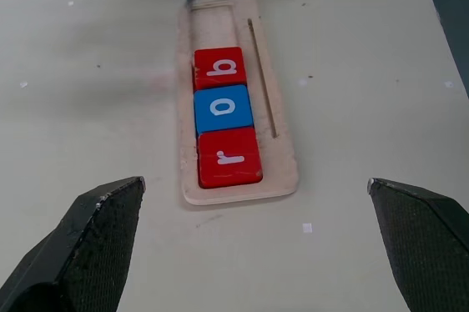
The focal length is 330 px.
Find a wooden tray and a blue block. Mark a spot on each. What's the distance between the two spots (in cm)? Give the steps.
Wooden tray: at (228, 21), depth ≈ 23.0 cm
Blue block: at (222, 108), depth ≈ 18.3 cm
Difference in the image plane ≈ 7.0 cm
Depth difference = 23.0 - 18.3 = 4.7 cm
Straight-line distance = √(difference in the image plane² + depth difference²) = √(7.0² + 4.7²) = 8.4 cm
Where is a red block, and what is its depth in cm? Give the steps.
Pixel: (219, 67)
Edges: (195, 70), (243, 64)
Size in the image = √((243 - 195)² + (70 - 64)²) = 48 px
Physical size ≈ 2.9 cm
Depth = focal length × physical size / size in the image = 330 × 2.9 / 48 = 19.9 cm
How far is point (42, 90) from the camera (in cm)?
21.2
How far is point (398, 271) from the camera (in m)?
0.086
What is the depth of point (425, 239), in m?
0.074
